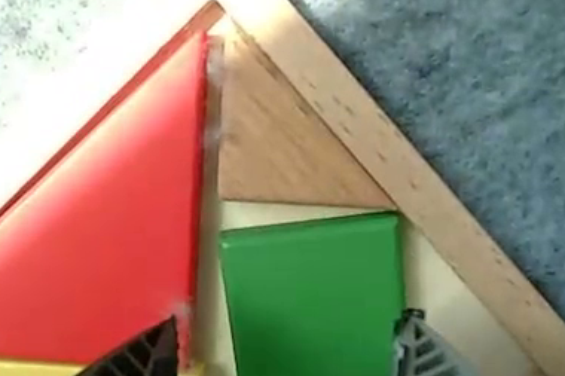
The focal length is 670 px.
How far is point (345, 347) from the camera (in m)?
0.134
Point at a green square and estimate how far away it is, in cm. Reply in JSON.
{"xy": [312, 287], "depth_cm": 13.2}
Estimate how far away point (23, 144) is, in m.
0.133
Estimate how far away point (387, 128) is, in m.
0.125
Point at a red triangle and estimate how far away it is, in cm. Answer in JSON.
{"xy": [88, 259], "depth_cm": 13.6}
